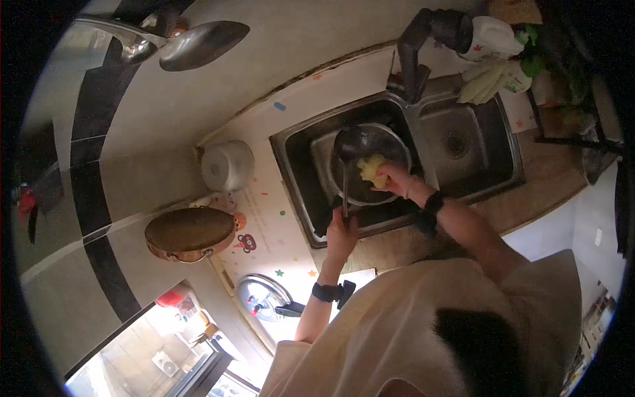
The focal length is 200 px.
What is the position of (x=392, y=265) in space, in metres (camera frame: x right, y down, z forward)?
(0.204, 0.165, 0.543)

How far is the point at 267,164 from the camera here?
0.58m

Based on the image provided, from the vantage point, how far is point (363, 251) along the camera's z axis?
58.0 centimetres

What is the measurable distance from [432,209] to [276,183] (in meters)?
0.42

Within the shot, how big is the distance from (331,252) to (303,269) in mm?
237

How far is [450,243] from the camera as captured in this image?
1.198 feet

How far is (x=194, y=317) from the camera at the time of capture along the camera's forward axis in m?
0.55

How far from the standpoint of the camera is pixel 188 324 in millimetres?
521

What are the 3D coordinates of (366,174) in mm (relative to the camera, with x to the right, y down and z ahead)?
(119, -87, 528)

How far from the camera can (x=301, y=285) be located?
651mm

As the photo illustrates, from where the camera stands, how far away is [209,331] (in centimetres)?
58.0

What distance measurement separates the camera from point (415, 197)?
43.3 centimetres

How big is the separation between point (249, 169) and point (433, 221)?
0.53 meters

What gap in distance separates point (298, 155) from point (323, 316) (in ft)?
1.83

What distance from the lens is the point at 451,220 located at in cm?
35.9

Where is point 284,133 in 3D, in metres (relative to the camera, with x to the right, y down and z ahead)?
(-0.108, -0.213, 0.552)
